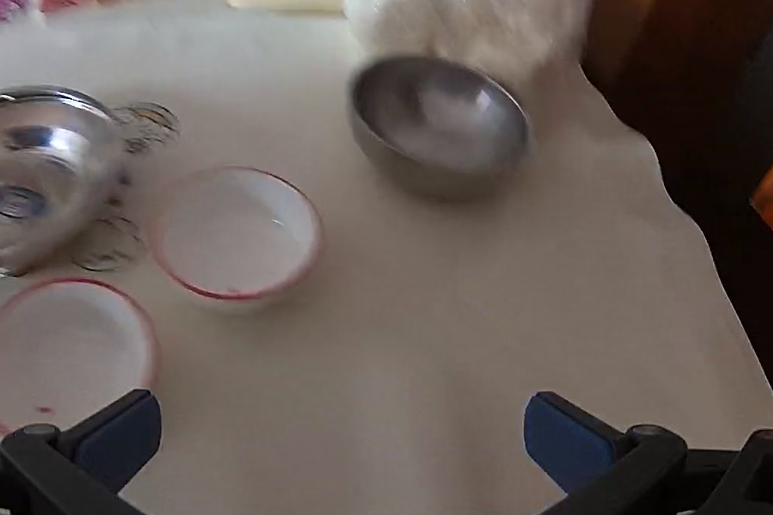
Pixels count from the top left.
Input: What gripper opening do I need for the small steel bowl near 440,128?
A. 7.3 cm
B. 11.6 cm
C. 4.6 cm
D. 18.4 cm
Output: B. 11.6 cm
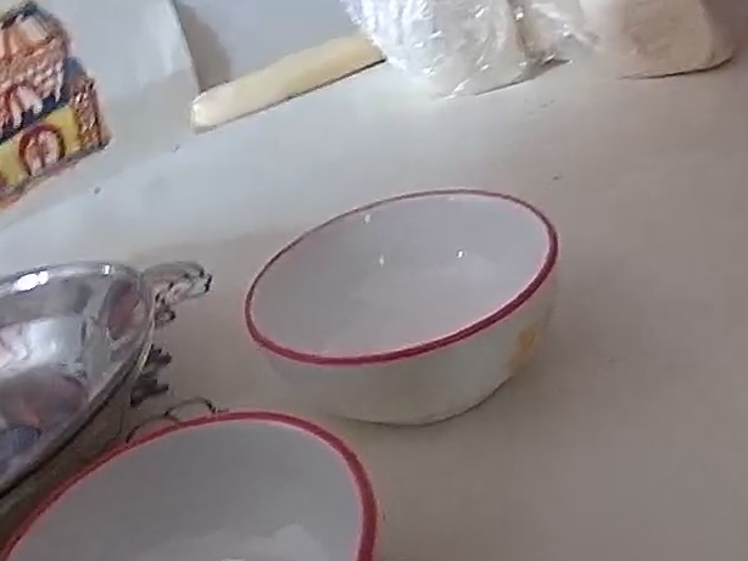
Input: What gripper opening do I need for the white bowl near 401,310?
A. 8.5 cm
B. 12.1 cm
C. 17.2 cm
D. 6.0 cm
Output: A. 8.5 cm
